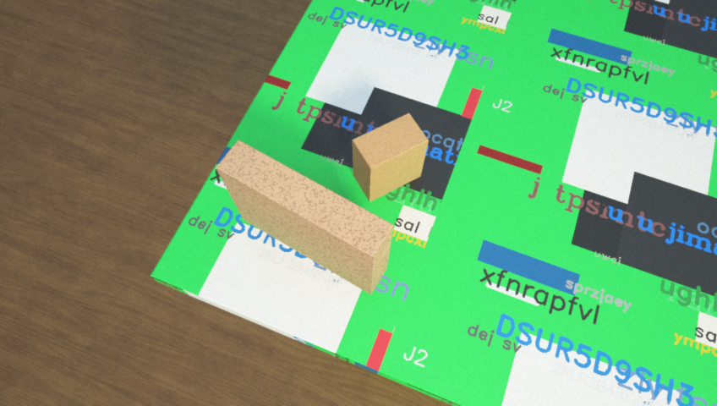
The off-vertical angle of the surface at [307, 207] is 90 deg.
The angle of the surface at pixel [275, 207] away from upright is 0 deg.
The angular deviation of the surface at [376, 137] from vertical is 90 deg.
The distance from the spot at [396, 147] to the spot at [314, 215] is 12.9 centimetres.
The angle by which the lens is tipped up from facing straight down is 25 deg.
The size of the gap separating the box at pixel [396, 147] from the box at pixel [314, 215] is 5.7 centimetres.
